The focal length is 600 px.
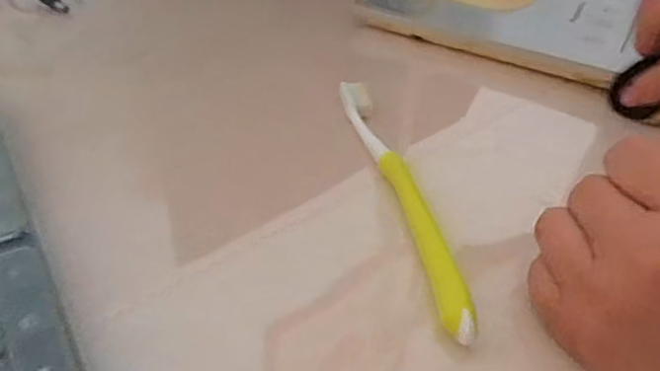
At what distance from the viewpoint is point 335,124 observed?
13.83 inches

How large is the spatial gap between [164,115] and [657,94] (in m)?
0.282

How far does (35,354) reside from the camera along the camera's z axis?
8.35 inches

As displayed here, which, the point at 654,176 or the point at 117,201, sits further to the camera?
the point at 117,201

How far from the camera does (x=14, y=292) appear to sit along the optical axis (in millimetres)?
231

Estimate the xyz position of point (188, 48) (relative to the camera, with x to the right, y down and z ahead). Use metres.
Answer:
(-0.097, -0.093, 0.413)

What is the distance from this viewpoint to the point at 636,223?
220 mm

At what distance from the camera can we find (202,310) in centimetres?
25.0

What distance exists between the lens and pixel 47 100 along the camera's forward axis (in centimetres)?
36.5

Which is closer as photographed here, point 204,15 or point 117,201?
point 117,201

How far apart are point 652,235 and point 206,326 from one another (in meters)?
0.171

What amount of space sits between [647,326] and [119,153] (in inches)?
10.20

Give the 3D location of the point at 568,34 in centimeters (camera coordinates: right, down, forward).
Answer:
(15.9, -10.1, 40.3)

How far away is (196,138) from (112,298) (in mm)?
110

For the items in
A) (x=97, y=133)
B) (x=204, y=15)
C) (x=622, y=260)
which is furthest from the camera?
(x=204, y=15)

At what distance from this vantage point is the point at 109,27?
44.0 centimetres

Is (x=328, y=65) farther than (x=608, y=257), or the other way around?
(x=328, y=65)

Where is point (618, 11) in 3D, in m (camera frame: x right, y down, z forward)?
(0.202, -0.122, 0.424)

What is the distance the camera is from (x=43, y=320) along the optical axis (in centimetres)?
22.3

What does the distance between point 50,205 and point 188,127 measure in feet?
0.280

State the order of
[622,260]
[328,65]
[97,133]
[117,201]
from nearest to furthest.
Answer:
[622,260]
[117,201]
[97,133]
[328,65]

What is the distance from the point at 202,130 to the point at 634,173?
8.62 inches

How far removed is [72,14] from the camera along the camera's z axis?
451mm
